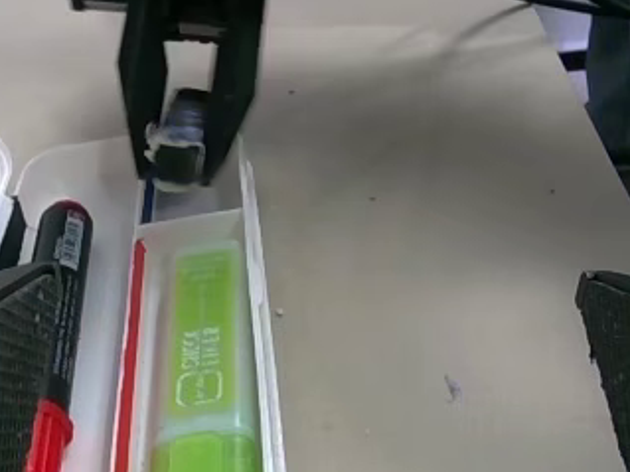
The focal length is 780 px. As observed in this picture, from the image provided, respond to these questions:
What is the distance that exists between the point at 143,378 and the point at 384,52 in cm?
22.7

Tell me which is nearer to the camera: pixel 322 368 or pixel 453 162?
pixel 322 368

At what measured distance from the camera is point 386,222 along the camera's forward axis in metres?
0.290

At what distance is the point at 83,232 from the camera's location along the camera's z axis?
0.912 ft

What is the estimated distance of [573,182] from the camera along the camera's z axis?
303mm

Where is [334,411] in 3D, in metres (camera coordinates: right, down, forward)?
(0.005, 0.050, 0.223)

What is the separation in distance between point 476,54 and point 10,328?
0.342 meters

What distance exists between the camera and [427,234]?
0.929ft

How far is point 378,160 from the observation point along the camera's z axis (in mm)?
322

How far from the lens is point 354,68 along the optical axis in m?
0.384

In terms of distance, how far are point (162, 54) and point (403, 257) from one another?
0.376 feet

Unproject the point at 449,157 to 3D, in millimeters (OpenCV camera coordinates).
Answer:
(54, -32, 321)

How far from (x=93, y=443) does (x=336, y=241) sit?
111mm

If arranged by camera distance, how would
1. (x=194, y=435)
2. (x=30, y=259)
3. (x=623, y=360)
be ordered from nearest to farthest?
(x=623, y=360), (x=194, y=435), (x=30, y=259)

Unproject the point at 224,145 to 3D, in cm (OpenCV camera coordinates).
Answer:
(-3.2, -3.2, 27.7)

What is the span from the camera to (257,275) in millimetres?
252

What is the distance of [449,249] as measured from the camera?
0.276 m

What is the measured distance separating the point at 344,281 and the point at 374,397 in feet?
0.166

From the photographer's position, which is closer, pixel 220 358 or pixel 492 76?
pixel 220 358

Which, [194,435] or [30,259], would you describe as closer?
[194,435]

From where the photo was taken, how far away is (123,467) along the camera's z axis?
0.210 metres

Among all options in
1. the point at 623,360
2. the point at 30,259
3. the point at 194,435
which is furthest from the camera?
the point at 30,259

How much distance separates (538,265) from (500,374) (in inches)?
2.05
